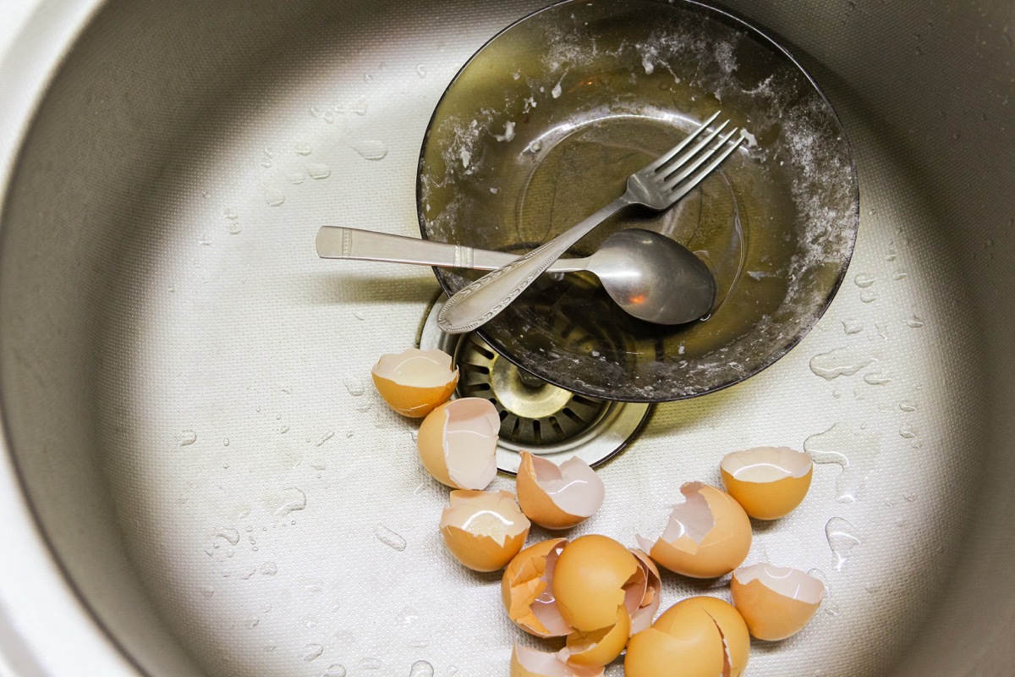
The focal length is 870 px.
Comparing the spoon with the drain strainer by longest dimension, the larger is the spoon.
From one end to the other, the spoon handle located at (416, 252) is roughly 4.8 inches.
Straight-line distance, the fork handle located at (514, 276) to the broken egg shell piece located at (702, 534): 5.3 inches.
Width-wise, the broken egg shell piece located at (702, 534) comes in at 1.7 inches.
